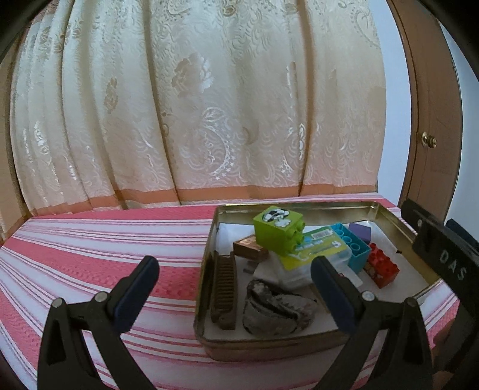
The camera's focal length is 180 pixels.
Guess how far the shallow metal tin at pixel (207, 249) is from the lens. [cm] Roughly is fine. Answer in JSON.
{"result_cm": 18}
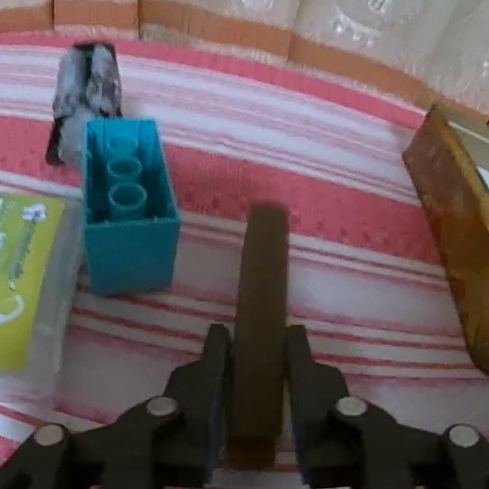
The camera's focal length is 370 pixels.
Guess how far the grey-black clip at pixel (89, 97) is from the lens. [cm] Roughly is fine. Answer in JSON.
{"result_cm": 14}
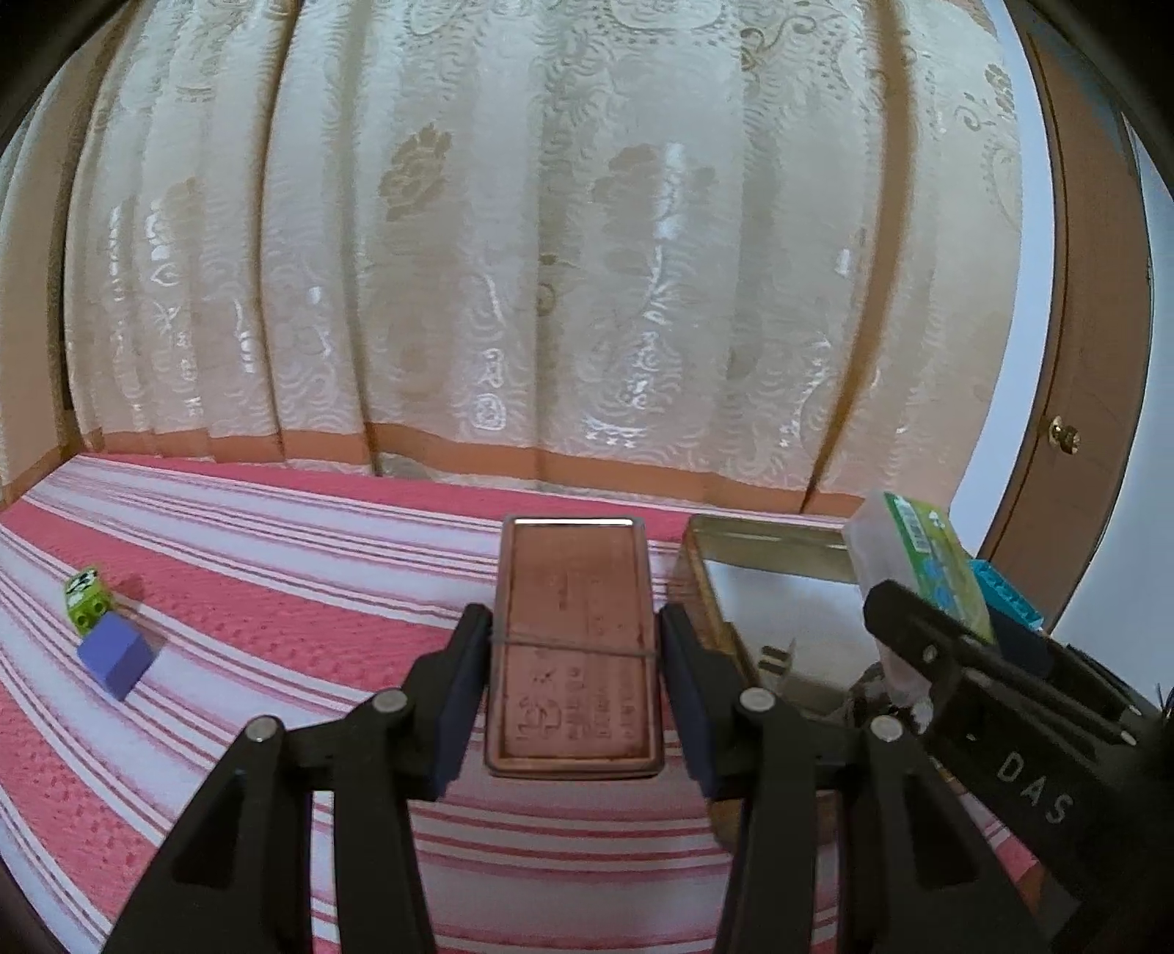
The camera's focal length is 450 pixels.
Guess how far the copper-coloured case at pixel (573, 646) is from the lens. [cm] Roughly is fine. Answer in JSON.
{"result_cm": 11}
